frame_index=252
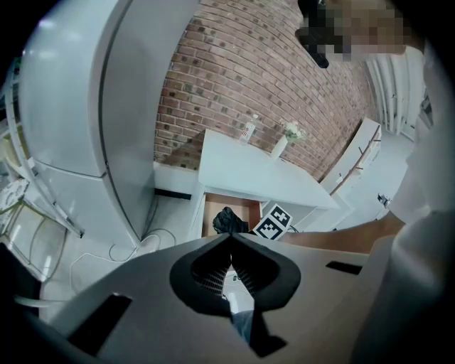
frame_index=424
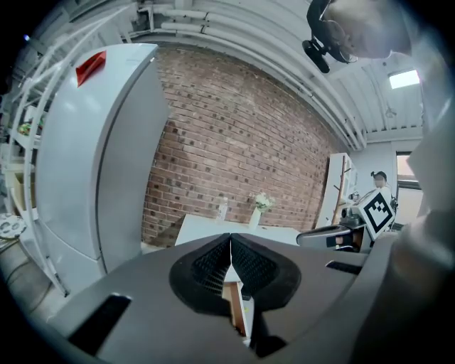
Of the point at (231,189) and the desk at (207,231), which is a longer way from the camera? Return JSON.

{"estimate": "point at (231,189)"}

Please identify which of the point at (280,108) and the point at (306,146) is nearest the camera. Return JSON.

{"estimate": "point at (280,108)"}

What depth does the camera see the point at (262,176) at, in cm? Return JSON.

{"estimate_cm": 99.6}

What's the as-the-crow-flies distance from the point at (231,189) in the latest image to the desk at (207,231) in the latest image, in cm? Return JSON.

{"estimate_cm": 40.6}

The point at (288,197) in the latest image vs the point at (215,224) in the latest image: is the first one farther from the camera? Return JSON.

{"estimate": true}

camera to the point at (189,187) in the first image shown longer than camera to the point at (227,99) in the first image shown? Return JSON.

{"estimate": true}

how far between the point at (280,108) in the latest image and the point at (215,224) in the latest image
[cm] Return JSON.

{"estimate_cm": 136.8}

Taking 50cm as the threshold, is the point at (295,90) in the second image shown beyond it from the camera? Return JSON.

{"estimate": true}

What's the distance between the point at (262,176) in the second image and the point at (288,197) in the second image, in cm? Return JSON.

{"estimate_cm": 45.4}

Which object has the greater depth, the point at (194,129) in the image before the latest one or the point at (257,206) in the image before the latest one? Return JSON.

{"estimate": "point at (194,129) in the image before the latest one"}

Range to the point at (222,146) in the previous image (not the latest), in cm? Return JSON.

{"estimate_cm": 55.6}

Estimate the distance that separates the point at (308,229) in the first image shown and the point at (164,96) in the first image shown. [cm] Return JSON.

{"estimate_cm": 218.0}

